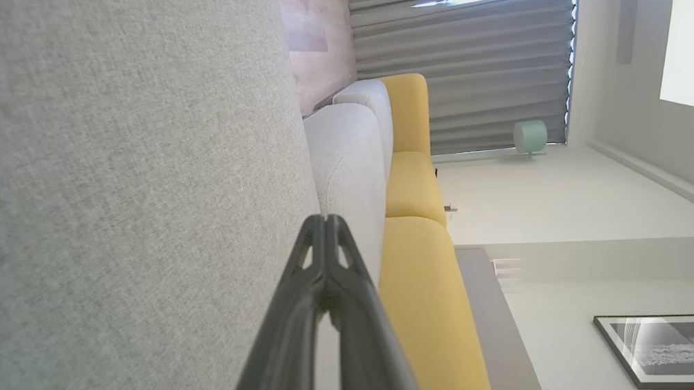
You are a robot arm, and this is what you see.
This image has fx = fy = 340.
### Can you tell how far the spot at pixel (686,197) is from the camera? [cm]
224.2 cm

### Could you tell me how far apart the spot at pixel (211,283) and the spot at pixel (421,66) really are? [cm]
364.4 cm

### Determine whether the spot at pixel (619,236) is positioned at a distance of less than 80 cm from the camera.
no

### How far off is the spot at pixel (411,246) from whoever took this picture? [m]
1.520 m

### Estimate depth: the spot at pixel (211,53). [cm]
19.4 cm

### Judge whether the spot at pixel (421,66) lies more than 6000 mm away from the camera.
no

